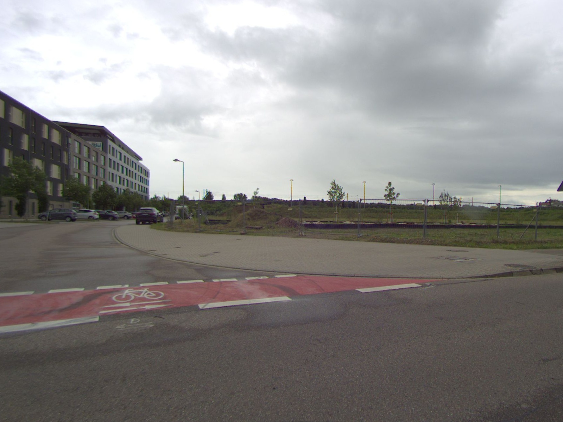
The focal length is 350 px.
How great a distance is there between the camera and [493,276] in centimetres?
761

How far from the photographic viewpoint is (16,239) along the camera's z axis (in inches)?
607

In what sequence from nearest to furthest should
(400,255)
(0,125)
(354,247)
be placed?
(400,255) → (354,247) → (0,125)

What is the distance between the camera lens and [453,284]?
672 centimetres

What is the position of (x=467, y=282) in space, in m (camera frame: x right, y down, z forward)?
(3.81, 1.41, 6.85)

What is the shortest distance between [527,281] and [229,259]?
24.1ft

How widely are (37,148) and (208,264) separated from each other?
63.1m

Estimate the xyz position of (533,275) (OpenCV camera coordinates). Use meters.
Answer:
(5.89, 1.45, 7.68)

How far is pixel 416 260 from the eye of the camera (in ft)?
30.7

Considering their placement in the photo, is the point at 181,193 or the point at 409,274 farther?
the point at 181,193

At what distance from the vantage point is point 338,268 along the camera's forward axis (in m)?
8.31

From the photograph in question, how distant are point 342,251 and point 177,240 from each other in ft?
28.1

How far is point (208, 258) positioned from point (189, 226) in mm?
14057

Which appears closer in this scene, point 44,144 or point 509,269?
point 509,269

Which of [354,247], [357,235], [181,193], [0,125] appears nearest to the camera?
[354,247]

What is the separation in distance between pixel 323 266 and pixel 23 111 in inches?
2466

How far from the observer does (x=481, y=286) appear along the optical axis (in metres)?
6.47

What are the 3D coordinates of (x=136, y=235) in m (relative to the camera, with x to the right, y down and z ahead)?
(-7.99, 1.28, 19.81)

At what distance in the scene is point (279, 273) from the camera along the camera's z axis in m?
7.75

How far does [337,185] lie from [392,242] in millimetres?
36252

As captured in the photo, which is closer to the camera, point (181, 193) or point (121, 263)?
point (121, 263)

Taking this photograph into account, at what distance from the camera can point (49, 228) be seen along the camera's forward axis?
22663mm

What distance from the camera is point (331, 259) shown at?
9718 millimetres
